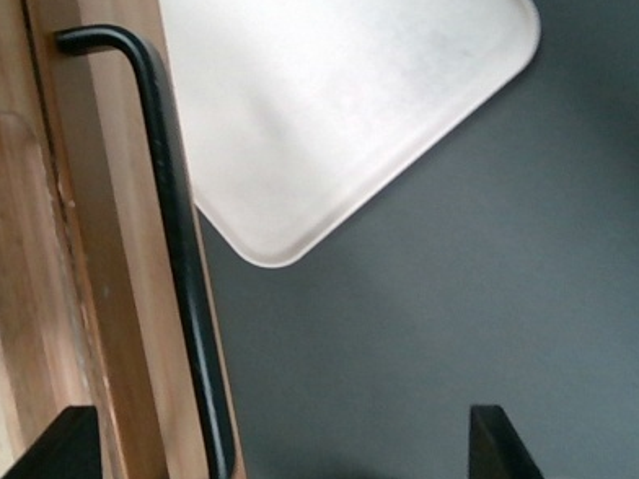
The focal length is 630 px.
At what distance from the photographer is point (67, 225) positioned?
18.7 centimetres

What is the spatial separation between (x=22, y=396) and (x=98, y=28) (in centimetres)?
11.1

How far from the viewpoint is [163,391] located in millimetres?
239

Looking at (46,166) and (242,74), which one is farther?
(242,74)

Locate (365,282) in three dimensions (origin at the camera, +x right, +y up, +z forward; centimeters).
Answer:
(3.5, -3.2, 47.3)

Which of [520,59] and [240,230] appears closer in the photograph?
[520,59]

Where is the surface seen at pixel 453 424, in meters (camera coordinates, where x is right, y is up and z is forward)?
(0.101, -0.140, 0.483)

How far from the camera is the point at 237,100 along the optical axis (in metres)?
0.461

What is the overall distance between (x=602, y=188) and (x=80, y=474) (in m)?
0.396

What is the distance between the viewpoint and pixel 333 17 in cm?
43.8

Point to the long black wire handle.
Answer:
(175, 251)

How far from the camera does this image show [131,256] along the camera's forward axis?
22.6 centimetres

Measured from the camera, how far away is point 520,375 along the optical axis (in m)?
0.467

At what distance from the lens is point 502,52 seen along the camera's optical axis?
0.424 meters

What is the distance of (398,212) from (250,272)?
12.3 cm

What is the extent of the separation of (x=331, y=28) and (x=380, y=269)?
17.9 cm

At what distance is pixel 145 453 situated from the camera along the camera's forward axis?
214 mm
